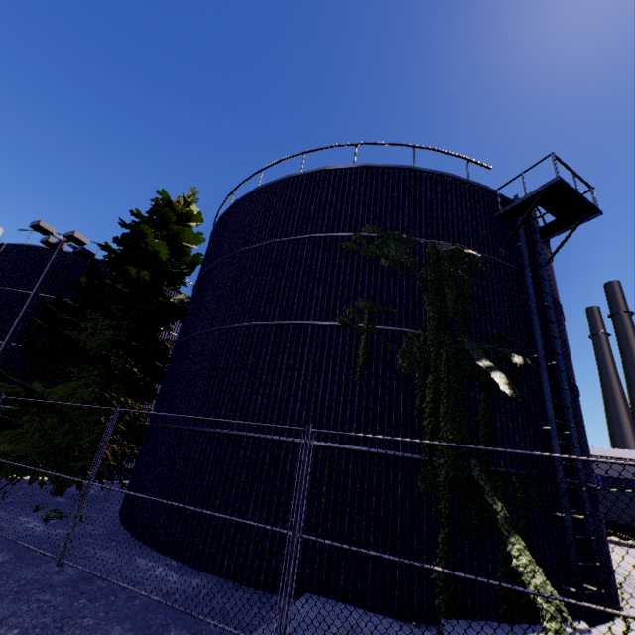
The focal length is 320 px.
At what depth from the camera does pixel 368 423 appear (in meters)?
7.62

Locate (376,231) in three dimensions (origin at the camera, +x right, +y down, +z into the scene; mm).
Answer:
(1835, -2667, 9867)

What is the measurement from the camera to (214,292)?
11.6 meters

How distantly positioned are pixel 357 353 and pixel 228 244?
7243 millimetres

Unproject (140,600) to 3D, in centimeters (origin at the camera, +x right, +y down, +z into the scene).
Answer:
(-305, 489, 548)

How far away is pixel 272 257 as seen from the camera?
10539mm

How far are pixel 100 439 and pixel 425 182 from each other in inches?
626

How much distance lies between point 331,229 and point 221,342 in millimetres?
5033

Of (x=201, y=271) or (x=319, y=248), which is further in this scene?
(x=201, y=271)

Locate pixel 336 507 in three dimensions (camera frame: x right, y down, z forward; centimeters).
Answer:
(42, 415, 693)

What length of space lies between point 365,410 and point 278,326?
3.40 m

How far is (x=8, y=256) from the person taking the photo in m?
19.3

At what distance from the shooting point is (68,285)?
62.2 ft

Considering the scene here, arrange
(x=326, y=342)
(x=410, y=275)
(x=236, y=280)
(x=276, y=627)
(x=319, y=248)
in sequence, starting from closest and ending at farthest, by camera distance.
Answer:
(x=276, y=627)
(x=326, y=342)
(x=410, y=275)
(x=319, y=248)
(x=236, y=280)

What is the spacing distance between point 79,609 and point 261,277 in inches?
323

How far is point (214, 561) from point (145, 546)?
2443 millimetres

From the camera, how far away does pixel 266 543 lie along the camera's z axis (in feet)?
22.6

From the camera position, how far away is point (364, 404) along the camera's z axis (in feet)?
25.6

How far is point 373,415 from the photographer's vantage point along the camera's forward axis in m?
7.69

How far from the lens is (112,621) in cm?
480

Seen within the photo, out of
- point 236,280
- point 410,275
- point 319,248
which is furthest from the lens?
point 236,280

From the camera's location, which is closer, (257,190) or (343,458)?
(343,458)

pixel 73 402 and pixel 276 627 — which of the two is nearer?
pixel 276 627
